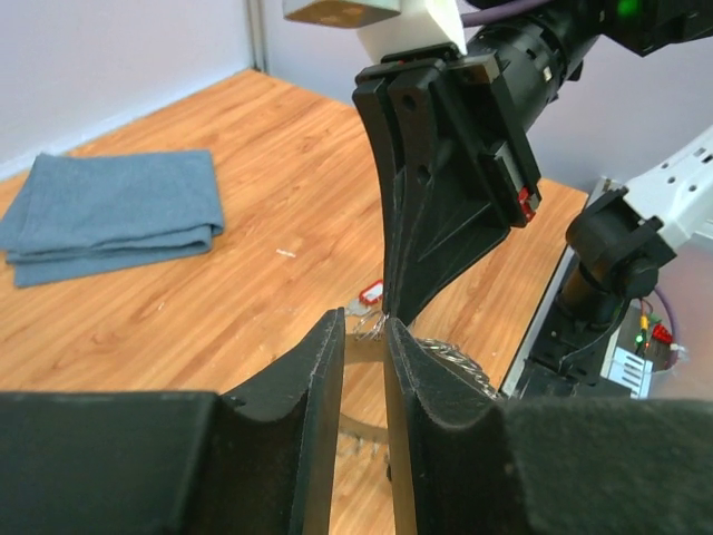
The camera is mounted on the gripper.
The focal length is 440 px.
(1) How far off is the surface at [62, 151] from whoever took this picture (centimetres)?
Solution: About 66.7 centimetres from the camera.
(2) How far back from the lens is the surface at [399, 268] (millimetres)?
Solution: 221 millimetres.
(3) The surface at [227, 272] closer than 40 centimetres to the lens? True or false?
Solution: false
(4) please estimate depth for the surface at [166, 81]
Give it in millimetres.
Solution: The camera is 785 millimetres from the surface at [166, 81].
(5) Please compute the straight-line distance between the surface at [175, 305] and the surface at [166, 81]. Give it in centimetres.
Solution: My estimate is 51.3 centimetres.
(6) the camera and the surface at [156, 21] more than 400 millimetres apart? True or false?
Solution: true
